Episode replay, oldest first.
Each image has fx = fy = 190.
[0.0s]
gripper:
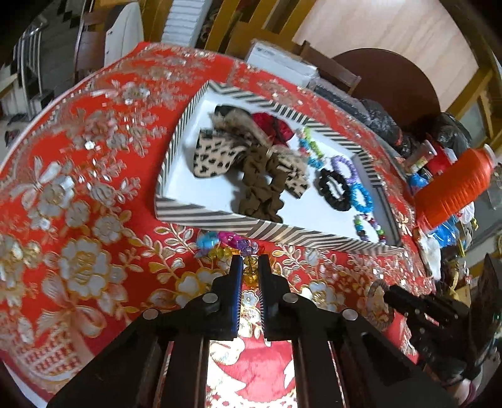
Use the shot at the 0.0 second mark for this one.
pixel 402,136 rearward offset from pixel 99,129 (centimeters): 64.9
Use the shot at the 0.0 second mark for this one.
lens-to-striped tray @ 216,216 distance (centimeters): 13.8
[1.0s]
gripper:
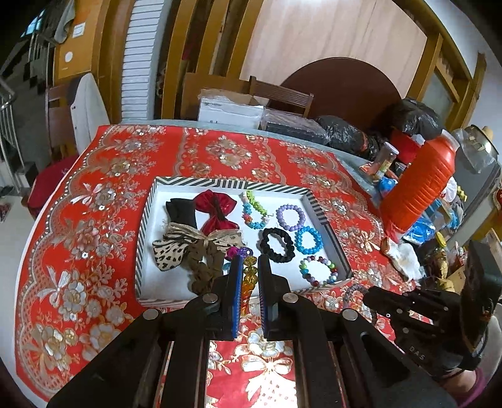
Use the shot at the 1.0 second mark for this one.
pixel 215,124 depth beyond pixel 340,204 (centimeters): 14.3
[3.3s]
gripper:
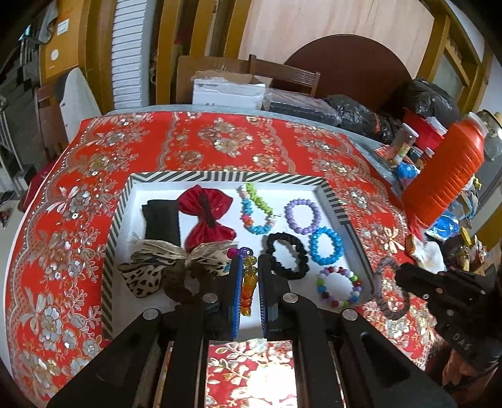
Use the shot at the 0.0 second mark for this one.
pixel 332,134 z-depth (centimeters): 32.2
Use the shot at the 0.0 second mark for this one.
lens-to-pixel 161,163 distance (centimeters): 18.1
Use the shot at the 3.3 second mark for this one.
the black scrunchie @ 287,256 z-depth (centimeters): 25.5
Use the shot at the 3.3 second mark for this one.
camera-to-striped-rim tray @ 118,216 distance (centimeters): 20.3
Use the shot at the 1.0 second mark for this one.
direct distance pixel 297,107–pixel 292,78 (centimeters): 21.3
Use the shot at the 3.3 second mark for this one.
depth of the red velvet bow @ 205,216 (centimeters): 24.7
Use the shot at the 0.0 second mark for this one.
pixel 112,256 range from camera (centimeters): 11.9
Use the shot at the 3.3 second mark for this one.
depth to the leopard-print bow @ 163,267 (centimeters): 17.4
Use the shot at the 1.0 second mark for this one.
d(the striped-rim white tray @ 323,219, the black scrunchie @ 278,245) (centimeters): 11.5
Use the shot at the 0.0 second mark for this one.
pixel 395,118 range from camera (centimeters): 102.2
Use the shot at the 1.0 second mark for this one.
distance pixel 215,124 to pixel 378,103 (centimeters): 132.3
